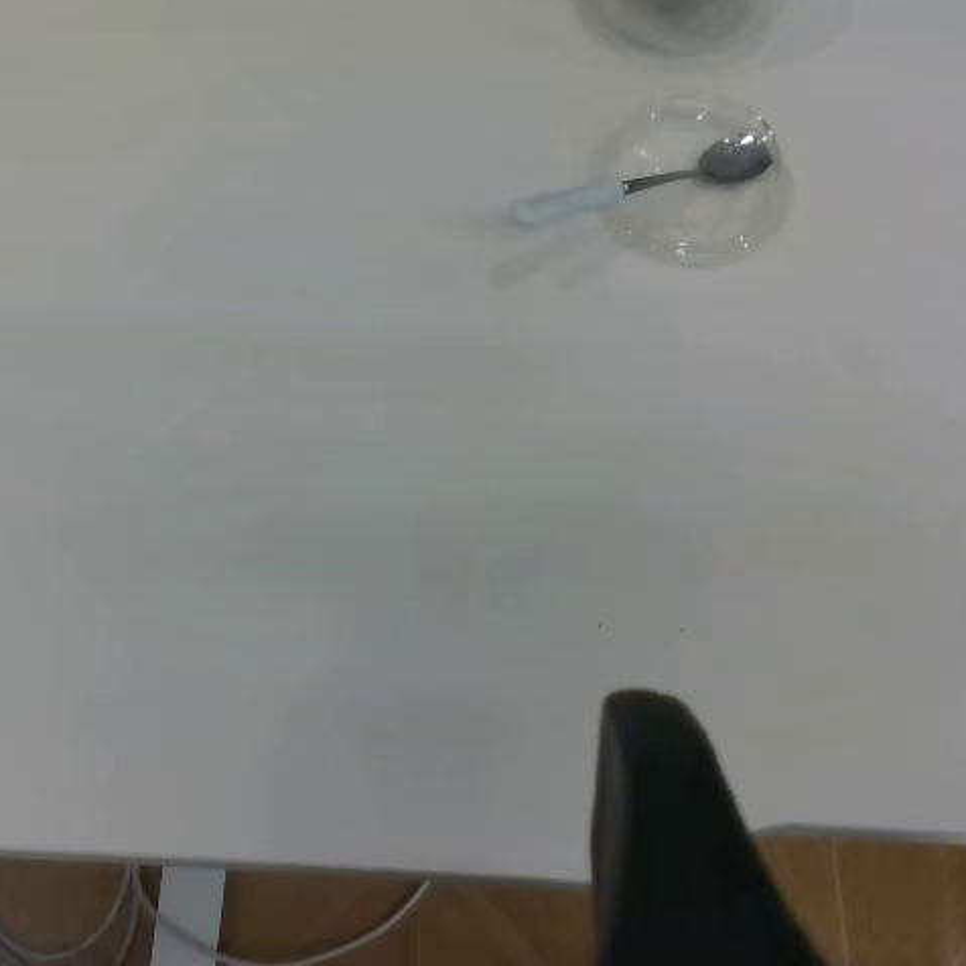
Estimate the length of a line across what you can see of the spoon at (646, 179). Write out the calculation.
True size ≈ 12.3 cm
Edges: (510, 209), (770, 152)
Size in pixels = sqrt((770 - 510)^2 + (209 - 152)^2) = 266 px
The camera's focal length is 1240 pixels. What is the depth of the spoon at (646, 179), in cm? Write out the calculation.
Depth = focal length * true size / size in pixels = 1240 * 12.3 / 266 = 57.3 cm
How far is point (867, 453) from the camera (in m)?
0.512
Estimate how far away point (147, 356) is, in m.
0.538
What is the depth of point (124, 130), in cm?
59.1
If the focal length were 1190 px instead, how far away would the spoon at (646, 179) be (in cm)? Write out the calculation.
Depth = focal length * true size / size in pixels = 1190 * 12.3 / 266 = 55.0 cm
